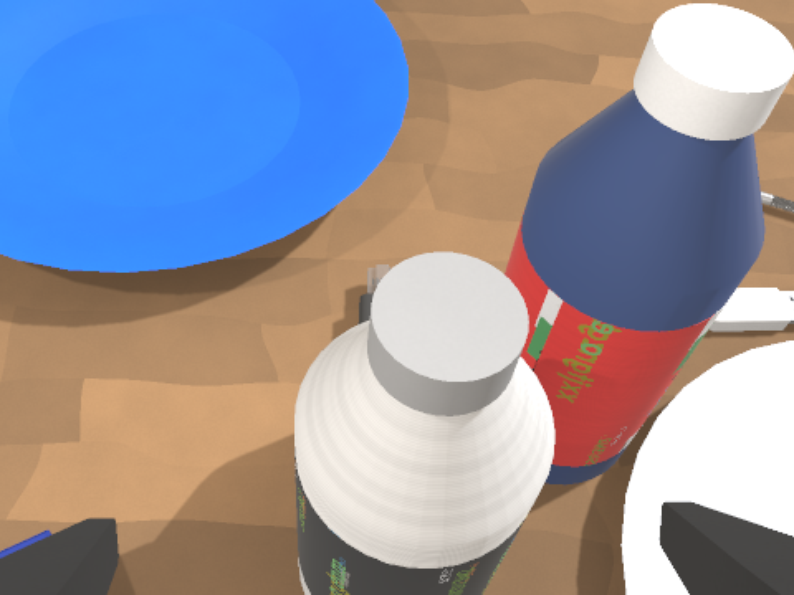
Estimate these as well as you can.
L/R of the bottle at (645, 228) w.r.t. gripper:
Right.
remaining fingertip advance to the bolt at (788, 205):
22 cm.
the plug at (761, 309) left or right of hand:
Right.
